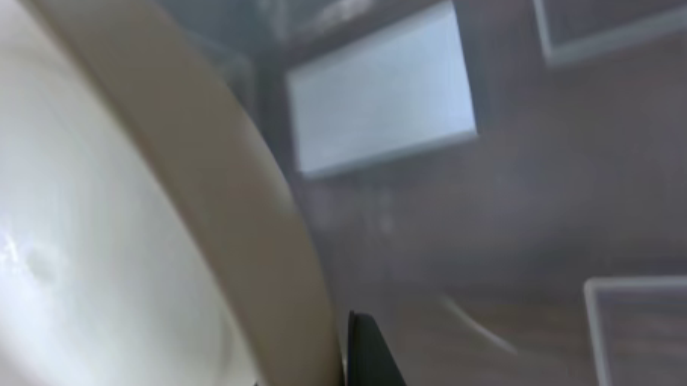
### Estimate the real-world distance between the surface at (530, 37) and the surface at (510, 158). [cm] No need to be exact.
6 cm

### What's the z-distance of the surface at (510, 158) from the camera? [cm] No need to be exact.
25 cm

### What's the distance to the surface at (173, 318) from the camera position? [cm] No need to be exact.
12 cm

